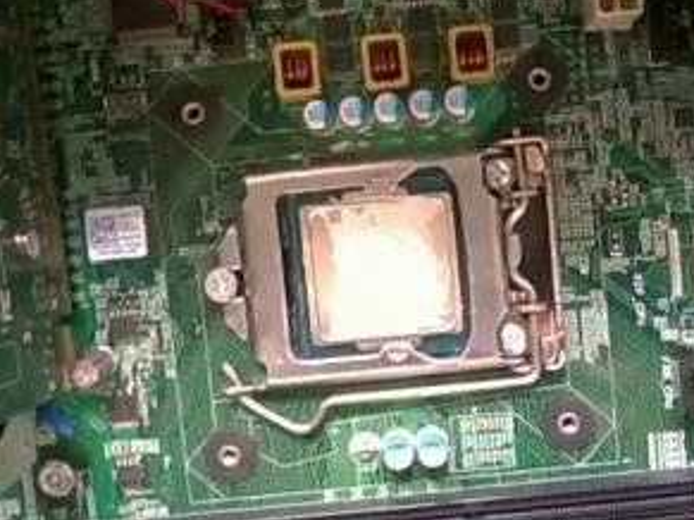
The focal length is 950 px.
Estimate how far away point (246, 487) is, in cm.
20.9
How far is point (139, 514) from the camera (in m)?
0.21
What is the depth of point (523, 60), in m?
0.20
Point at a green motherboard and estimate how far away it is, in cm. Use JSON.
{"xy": [370, 203], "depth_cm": 20.0}
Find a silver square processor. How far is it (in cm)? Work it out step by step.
Position in the image: (382, 251)
Opposite edges: (307, 275), (459, 259)
Apparent size = √((459 - 307)² + (275 - 259)²) = 153 px
Real size ≈ 3.3 cm
Depth = focal length × real size / apparent size = 950 × 3.3 / 153 = 20.5 cm
